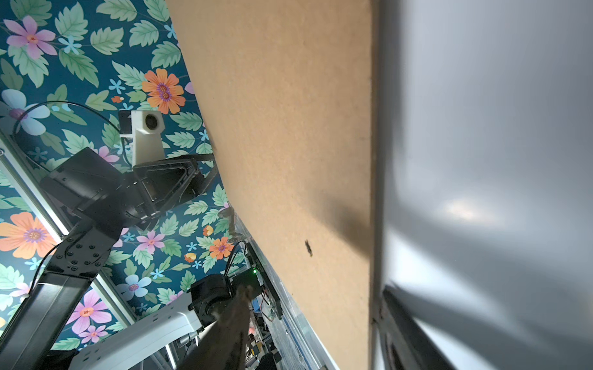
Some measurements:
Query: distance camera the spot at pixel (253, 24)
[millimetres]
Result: ~96 millimetres
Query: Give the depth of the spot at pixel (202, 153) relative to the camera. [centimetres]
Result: ~70.0 centimetres
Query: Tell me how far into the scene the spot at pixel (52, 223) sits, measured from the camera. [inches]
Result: ~22.4 inches
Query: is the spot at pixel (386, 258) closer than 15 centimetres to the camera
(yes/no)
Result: yes
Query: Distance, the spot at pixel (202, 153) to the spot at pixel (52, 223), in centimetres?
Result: ~36.5 centimetres
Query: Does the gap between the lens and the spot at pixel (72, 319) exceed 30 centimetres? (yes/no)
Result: yes
